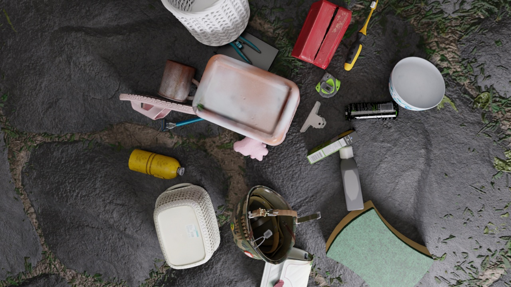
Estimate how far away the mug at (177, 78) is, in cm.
107.3
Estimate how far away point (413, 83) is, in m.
0.917
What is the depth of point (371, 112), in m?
0.976
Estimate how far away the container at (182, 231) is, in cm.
112.5
